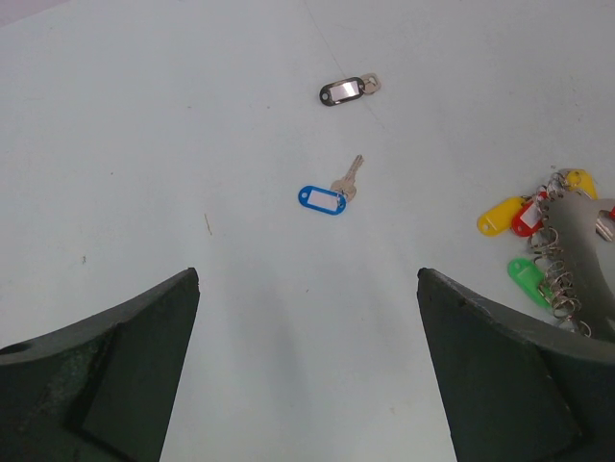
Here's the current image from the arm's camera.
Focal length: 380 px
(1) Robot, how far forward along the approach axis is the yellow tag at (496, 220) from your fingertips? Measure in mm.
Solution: approx. 143 millimetres
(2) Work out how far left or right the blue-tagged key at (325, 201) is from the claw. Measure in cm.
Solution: 1.7 centimetres right
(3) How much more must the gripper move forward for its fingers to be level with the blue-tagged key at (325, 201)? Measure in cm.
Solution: approx. 17.6 centimetres
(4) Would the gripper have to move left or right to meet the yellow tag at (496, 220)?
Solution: right
